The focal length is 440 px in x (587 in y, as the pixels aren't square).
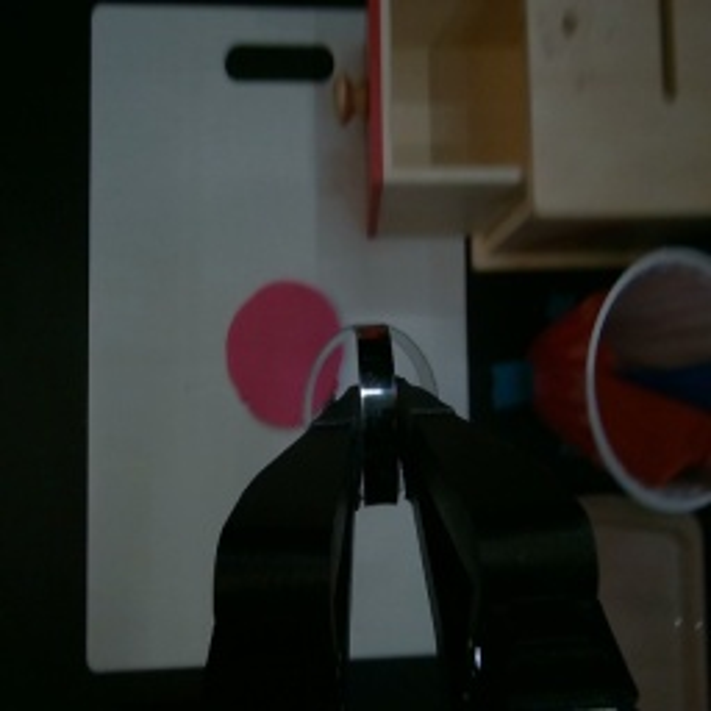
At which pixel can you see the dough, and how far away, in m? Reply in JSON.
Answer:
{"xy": [281, 354], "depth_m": 0.311}

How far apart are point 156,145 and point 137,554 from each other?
0.220m

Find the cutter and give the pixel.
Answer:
(348, 354)

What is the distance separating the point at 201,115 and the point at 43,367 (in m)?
0.177

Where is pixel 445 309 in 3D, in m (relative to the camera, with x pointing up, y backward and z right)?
(0.025, -0.320, 0.067)

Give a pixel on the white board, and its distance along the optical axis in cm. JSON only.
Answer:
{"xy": [168, 504], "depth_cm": 30.4}

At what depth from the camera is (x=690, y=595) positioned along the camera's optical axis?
320 mm

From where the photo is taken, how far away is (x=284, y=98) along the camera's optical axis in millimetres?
320

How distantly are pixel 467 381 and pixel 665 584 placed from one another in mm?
187

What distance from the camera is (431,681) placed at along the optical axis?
30.9cm

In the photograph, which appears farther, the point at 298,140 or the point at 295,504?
the point at 298,140

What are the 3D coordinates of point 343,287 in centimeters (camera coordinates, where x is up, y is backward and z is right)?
(3.7, -31.6, -0.9)

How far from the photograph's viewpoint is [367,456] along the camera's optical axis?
0.113m

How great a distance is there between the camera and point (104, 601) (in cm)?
30.0

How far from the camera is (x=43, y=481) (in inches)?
11.90

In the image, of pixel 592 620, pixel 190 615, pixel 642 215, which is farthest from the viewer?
pixel 190 615

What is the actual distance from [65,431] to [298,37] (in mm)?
273

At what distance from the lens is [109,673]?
0.979ft

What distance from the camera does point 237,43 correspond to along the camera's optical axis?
0.321 metres

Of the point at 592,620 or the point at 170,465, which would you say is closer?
the point at 592,620
